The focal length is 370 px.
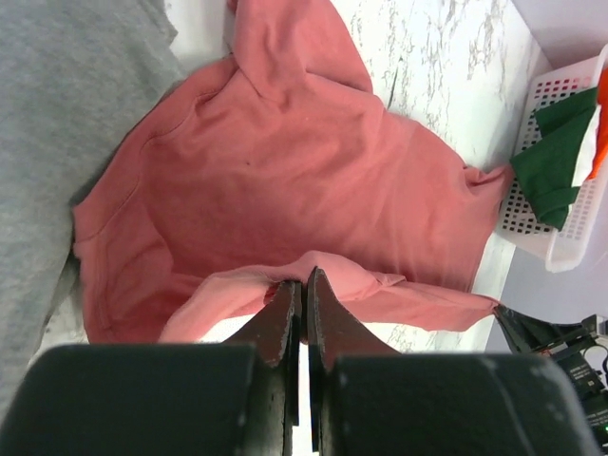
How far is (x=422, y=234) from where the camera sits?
505 mm

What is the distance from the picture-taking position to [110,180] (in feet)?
0.674

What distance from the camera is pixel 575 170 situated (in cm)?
52.8

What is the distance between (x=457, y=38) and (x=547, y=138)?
211 mm

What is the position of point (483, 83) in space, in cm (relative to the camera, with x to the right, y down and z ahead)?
(24.6, -20.7, 52.3)

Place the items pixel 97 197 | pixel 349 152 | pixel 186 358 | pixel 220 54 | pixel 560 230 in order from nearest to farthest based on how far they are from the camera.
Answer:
pixel 186 358, pixel 97 197, pixel 220 54, pixel 349 152, pixel 560 230

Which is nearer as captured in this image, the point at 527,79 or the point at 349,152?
the point at 349,152

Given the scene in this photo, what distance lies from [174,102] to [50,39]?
0.269 ft

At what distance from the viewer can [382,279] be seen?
1.460 ft

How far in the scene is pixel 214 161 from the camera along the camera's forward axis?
0.281 m

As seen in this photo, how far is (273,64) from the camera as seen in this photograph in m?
0.257

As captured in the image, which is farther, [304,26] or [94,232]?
[304,26]

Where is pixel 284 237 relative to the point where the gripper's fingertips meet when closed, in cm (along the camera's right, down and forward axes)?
(-2.1, -1.1, 19.5)

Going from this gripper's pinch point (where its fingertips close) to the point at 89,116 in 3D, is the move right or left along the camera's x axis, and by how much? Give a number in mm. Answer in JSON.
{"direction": "left", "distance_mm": 111}

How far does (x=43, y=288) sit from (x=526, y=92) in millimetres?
720

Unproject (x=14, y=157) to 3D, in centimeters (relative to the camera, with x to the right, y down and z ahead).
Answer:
(-13.4, -3.3, 16.8)

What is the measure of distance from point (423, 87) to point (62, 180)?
15.13 inches

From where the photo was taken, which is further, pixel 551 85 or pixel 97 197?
pixel 551 85

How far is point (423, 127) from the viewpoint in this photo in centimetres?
42.5

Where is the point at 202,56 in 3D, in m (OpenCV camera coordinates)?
(-0.075, -0.121, 0.259)

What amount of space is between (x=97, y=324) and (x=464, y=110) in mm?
493

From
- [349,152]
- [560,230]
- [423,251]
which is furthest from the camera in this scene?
[560,230]

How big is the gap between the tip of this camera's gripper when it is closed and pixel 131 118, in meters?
0.142

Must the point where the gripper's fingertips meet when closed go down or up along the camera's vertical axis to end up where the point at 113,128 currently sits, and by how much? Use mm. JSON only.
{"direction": "up", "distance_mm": 73}

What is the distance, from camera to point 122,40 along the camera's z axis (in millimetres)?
187

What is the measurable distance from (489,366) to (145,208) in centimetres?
25.1

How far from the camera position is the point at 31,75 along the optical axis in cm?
16.4
